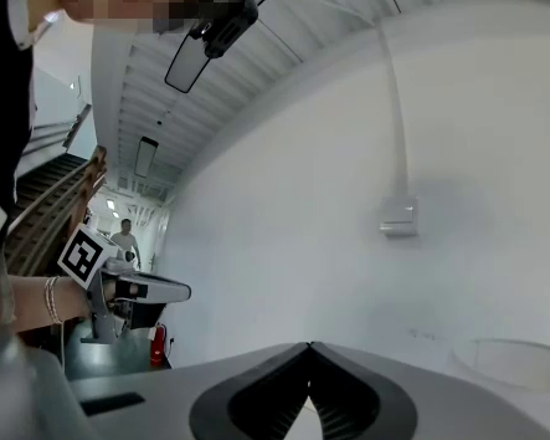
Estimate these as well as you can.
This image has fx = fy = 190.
Measured from the camera, the surface at 250,342 is 69 centimetres away.
The z-distance from the camera to the surface at 191,132 is 248 centimetres.
In camera coordinates, the surface at 474,242 has a depth of 25 centimetres.
Of the surface at 361,307 and the surface at 440,307, the camera is farther from the surface at 361,307.
